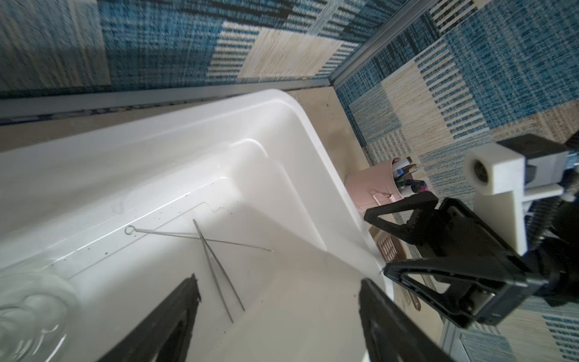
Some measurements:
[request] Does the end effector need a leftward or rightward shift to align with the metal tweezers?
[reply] left
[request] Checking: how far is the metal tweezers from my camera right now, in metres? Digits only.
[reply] 0.281
